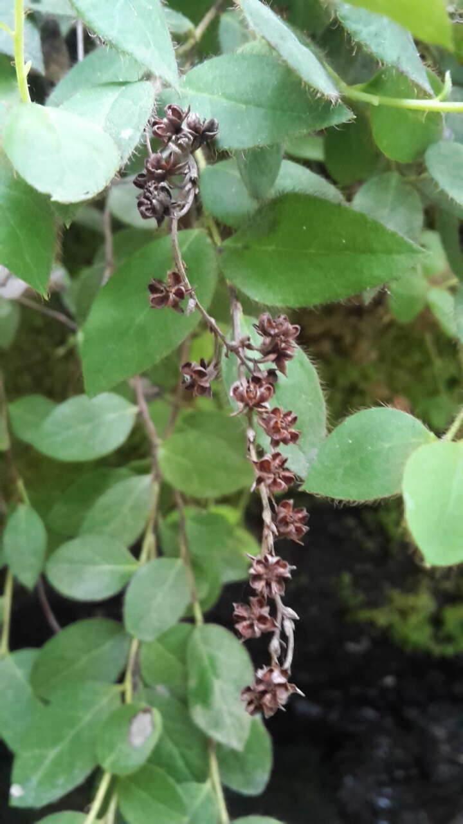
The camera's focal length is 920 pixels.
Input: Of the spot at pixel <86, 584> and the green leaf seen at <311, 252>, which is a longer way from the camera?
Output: spot at pixel <86, 584>
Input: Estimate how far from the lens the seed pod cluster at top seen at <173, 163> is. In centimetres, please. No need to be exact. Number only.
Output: 17
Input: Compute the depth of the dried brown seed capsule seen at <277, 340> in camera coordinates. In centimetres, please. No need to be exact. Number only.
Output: 17
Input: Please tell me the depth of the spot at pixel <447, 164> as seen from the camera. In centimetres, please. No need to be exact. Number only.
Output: 19
